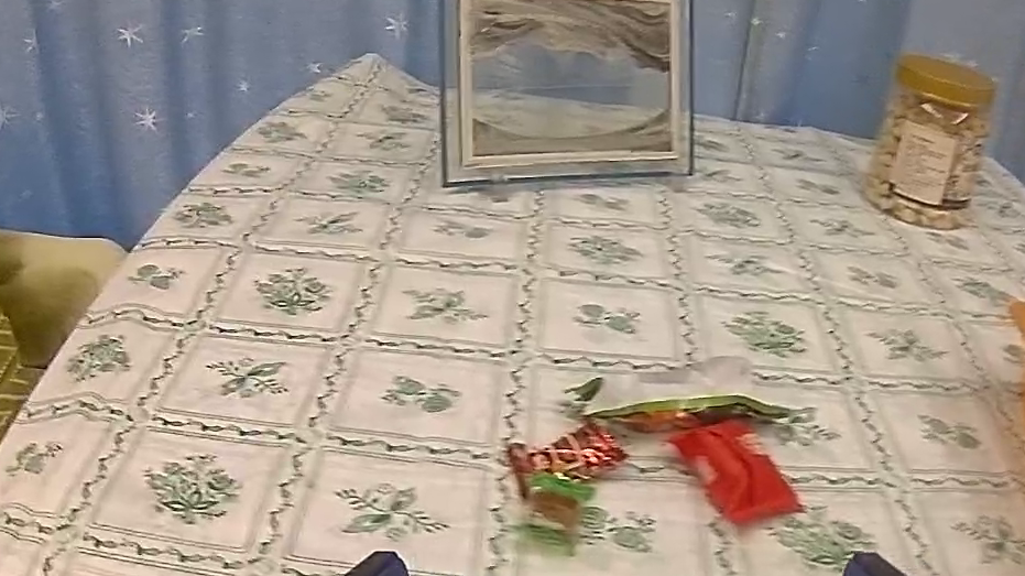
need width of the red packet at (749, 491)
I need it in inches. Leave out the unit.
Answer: 1.3
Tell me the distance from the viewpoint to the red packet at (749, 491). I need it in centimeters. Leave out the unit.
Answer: 38.3
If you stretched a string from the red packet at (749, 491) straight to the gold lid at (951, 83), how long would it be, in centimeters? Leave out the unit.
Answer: 46.4
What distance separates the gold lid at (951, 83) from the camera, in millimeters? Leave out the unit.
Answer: 650
